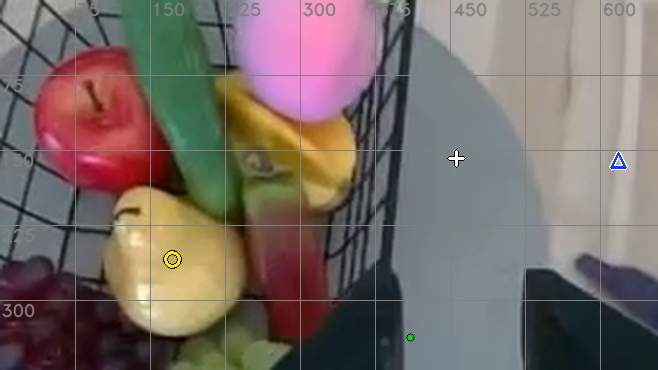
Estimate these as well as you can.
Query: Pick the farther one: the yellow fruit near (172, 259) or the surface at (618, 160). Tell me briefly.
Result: The farther one is the surface at (618, 160).
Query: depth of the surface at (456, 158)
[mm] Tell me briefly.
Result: The surface at (456, 158) sits about 471 mm away.
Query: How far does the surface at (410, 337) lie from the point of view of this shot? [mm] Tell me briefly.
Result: About 435 mm from the camera.
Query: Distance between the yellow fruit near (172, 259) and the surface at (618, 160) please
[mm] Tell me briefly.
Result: The distance is about 272 mm.
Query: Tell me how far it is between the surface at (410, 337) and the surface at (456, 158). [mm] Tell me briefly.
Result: Around 113 mm, point to point.
